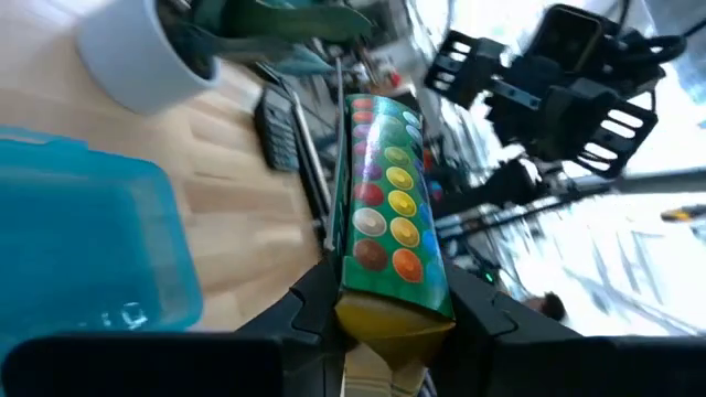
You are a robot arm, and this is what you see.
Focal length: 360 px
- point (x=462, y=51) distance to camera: 30.5 cm
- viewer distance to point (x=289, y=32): 27.8 cm
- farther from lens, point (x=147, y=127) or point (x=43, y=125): point (x=147, y=127)
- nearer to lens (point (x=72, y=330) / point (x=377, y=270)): point (x=377, y=270)
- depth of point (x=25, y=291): 20.3 cm
